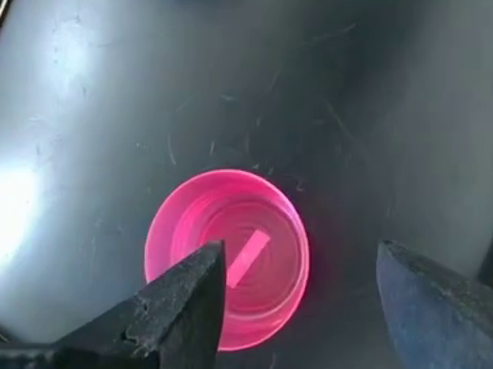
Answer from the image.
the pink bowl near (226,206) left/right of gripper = left
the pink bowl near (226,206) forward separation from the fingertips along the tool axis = 21 cm
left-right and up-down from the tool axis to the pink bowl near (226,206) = 4 cm left / 7 cm down
